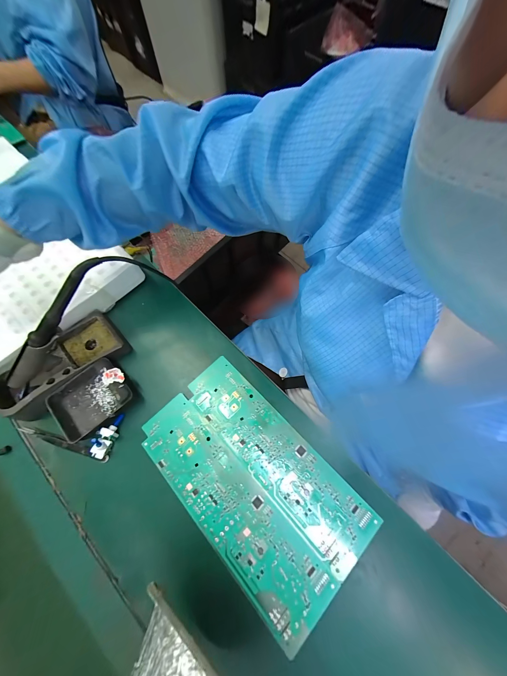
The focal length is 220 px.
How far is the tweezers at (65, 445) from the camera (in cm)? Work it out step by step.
Edges: (18, 430), (114, 444)
Physical size across the view: about 13.1 cm
Apparent size = sqrt((114 - 18)^2 + (444 - 430)^2) = 97 px
Depth = focal length * physical size / apparent size = 220 * 13.1 / 97 = 29.7 cm
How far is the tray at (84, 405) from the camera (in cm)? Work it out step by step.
Edges: (59, 426), (126, 380)
Physical size across the view: about 11.3 cm
Apparent size = sqrt((126 - 59)^2 + (426 - 380)^2) = 81 px
Depth = focal length * physical size / apparent size = 220 * 11.3 / 81 = 30.7 cm
